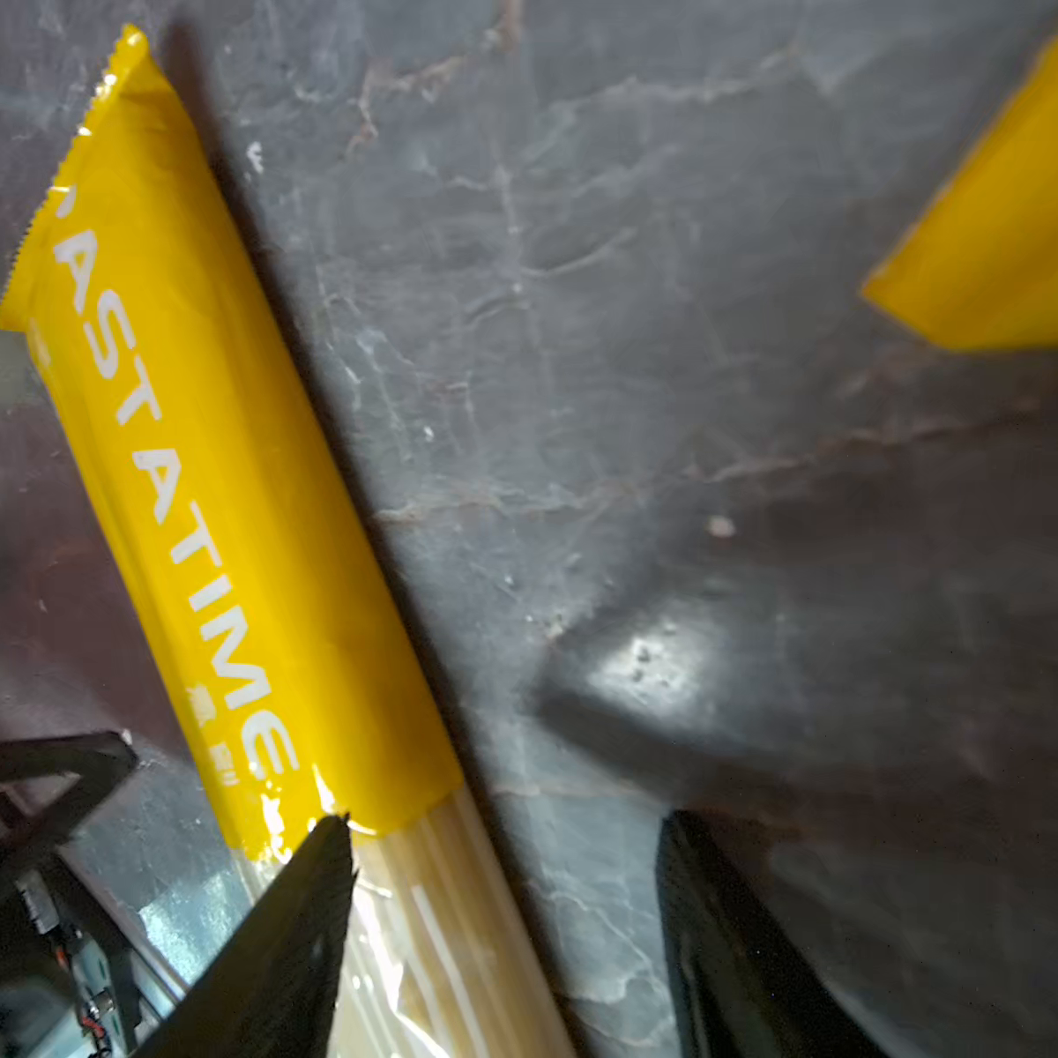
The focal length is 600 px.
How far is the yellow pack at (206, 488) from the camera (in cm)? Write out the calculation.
Real span ≈ 13.5 cm
Edges: (66, 157), (343, 810)
Span in pixels = sqrt((343 - 66)^2 + (810 - 157)^2) = 709 px
Depth = focal length * real span / span in pixels = 600 * 13.5 / 709 = 11.4 cm
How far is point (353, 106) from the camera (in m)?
0.104
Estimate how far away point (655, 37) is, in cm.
7.3
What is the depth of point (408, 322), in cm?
10.6
